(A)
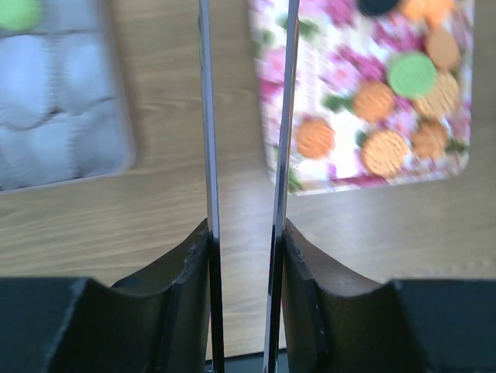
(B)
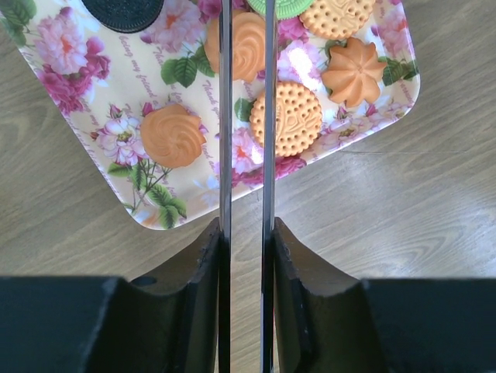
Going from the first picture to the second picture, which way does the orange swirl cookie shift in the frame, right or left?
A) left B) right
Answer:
A)
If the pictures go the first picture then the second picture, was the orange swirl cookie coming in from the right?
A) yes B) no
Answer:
A)
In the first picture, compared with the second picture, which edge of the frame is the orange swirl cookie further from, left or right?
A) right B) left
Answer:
B)
